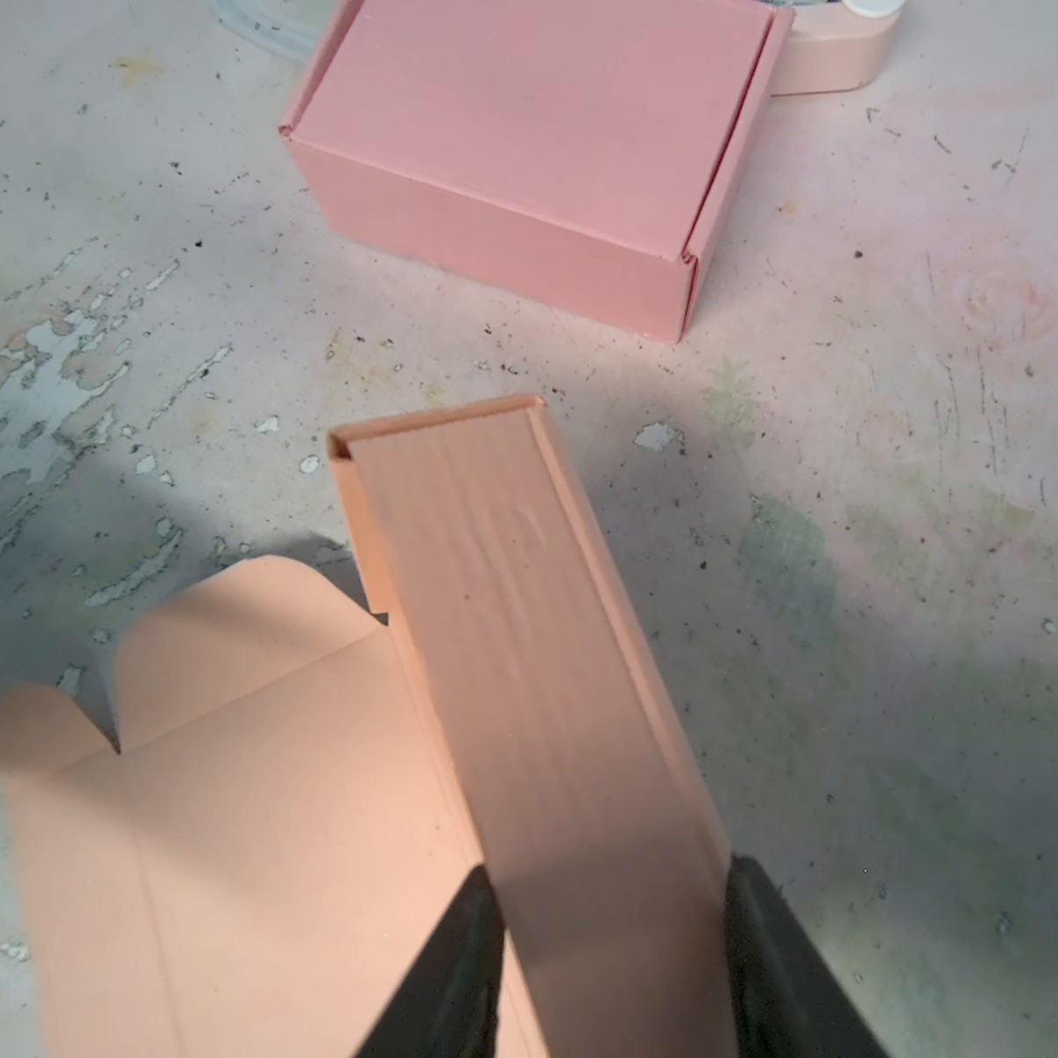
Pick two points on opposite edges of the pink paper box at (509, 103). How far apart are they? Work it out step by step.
Actual size ≈ 15.5 cm
Edges: (322, 42), (737, 179)
Size in the image = √((737 - 322)² + (179 - 42)²) = 437 px
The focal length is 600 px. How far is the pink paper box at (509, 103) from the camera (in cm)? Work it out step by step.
Depth = focal length × actual size / size in the image = 600 × 15.5 / 437 = 21.3 cm
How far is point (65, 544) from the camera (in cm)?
22.2
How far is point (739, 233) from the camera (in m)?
0.238
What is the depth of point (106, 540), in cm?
22.2
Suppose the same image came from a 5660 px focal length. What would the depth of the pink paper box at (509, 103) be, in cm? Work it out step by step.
Depth = focal length × actual size / size in the image = 5660 × 15.5 / 437 = 200.8 cm
